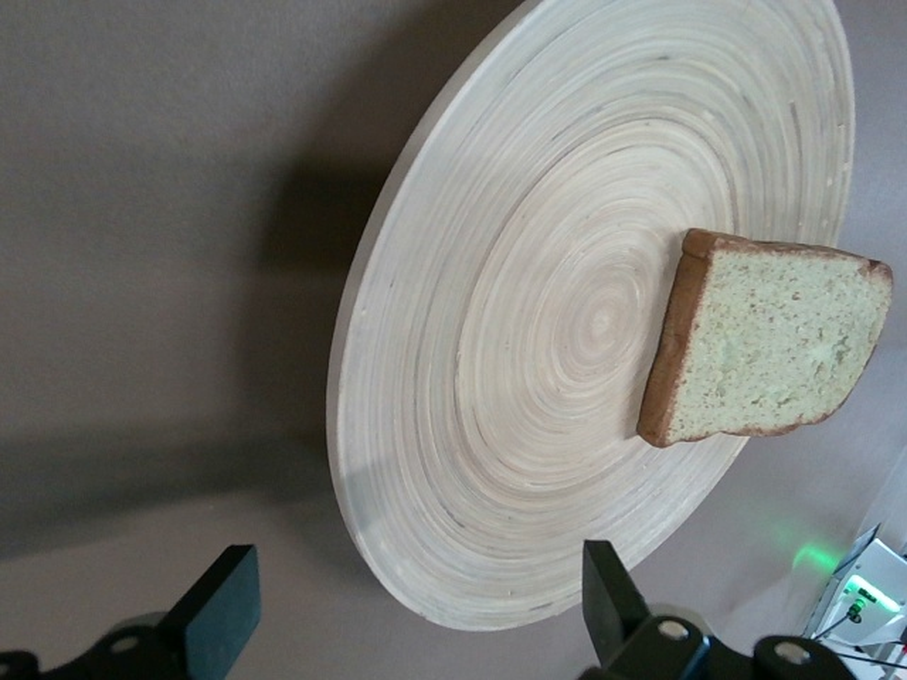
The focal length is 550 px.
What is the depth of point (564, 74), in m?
0.17
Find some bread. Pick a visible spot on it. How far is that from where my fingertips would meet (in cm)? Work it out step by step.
Where the fingertips would meet: pixel (423, 553), depth ≈ 16.4 cm
Bread: pixel (773, 325), depth ≈ 28.8 cm
Ahead = object depth - fingertip depth = 28.8 - 16.4 = 12.4 cm
Right of the fingertips ≈ 17.7 cm
Down from the fingertips ≈ -7.3 cm
Straight-line distance = √(ahead² + right² + down²) = √(12.4² + 17.7² + (-7.3)²) = 22.8 cm
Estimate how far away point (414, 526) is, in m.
0.21
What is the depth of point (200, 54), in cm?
13.7
